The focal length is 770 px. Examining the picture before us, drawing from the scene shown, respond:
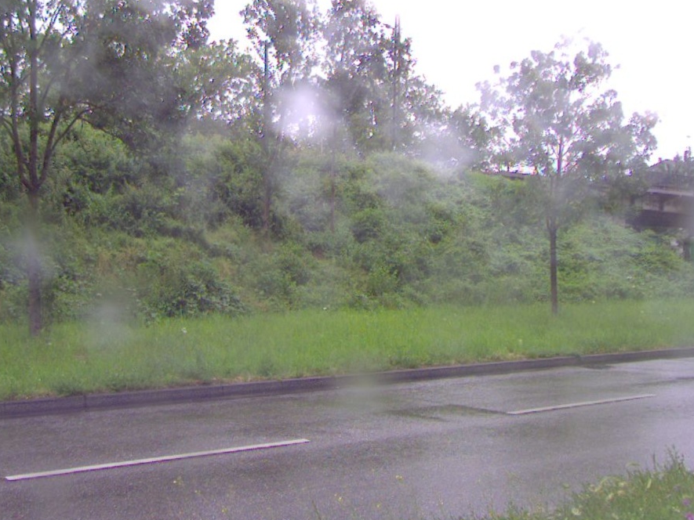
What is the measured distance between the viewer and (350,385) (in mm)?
12367

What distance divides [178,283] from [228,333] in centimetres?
356

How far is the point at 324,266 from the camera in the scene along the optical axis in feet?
73.4

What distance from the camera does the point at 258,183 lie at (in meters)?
24.1

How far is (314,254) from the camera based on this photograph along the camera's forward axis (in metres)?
23.6

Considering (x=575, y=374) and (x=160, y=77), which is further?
(x=575, y=374)

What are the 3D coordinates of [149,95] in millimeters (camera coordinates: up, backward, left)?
(2525, -11966, 3148)

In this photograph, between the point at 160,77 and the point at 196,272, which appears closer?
the point at 160,77

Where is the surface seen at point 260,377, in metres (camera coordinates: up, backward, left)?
(-1.61, -11.06, 1.25)

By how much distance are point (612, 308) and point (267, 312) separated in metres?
11.9

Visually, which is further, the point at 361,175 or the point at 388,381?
the point at 361,175

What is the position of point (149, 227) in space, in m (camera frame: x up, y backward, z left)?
(0.85, -20.63, 5.42)

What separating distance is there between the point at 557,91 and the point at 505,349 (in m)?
8.01

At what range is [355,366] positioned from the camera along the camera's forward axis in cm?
1228

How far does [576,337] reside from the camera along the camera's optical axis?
653 inches

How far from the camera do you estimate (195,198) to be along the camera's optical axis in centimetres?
2335

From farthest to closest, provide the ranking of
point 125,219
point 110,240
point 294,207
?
point 294,207 → point 125,219 → point 110,240

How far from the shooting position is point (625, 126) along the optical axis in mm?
21463

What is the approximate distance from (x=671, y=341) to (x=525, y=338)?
399cm

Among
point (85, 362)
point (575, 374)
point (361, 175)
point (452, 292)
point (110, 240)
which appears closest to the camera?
point (85, 362)

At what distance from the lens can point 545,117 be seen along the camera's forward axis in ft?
66.3

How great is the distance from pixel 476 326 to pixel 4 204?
38.8ft

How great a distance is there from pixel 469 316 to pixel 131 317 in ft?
27.2
